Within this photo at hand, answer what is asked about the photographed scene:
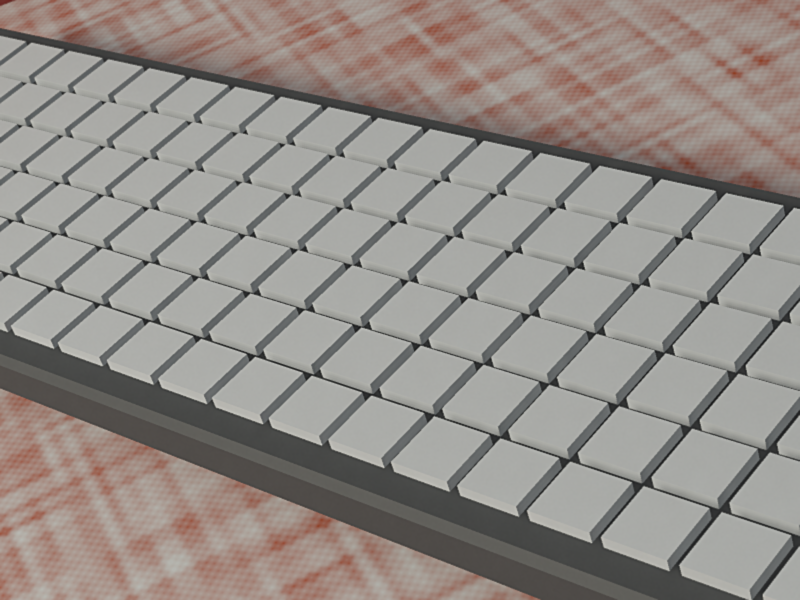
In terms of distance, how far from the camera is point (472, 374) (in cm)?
46.4

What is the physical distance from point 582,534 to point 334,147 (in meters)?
0.178

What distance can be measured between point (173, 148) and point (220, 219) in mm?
46

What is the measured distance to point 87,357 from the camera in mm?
508

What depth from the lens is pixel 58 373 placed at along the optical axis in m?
0.508

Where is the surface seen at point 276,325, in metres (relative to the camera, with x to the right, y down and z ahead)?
(-0.031, 0.006, 0.495)

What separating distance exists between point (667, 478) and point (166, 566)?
12.1 centimetres

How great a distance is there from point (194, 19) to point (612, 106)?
175mm

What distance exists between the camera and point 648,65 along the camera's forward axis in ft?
1.896

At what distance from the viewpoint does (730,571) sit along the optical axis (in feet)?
1.281

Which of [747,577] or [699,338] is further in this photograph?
[699,338]

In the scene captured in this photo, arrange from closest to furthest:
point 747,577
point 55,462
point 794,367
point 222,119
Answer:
point 747,577 < point 794,367 < point 55,462 < point 222,119

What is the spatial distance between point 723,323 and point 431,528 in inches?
3.23

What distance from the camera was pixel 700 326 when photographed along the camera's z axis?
1.482 feet

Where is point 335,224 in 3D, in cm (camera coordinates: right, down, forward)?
(-1.7, -2.0, 52.3)

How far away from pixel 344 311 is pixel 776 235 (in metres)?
0.106

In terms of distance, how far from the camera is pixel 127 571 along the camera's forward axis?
0.463m

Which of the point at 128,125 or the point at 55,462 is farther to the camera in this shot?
the point at 128,125

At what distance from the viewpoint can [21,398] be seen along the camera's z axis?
52.8cm

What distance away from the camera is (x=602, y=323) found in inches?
18.34

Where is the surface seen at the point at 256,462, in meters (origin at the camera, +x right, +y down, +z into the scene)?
(-0.033, 0.038, 0.463)

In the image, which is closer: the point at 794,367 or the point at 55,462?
the point at 794,367

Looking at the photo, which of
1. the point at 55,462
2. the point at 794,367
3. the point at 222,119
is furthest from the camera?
the point at 222,119
